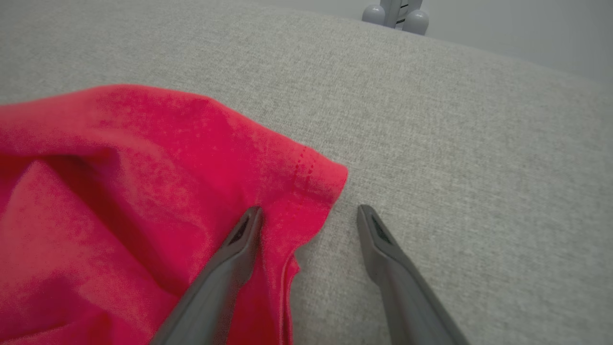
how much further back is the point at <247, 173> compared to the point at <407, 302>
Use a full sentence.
The point at <247, 173> is more remote from the camera than the point at <407, 302> by 4.1 centimetres.
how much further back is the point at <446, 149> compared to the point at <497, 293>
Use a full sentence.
The point at <446, 149> is more remote from the camera than the point at <497, 293> by 3.0 centimetres.
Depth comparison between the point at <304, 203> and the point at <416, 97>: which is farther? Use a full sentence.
Comparing the point at <304, 203> with the point at <416, 97>, the object at greater depth is the point at <416, 97>.
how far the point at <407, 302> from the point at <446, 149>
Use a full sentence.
The distance separating the point at <407, 302> and the point at <446, 149> is roughly 8.5 centimetres.
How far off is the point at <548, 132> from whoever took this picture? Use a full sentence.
In this image, the depth of the point at <548, 132> is roughly 12.2 centimetres.
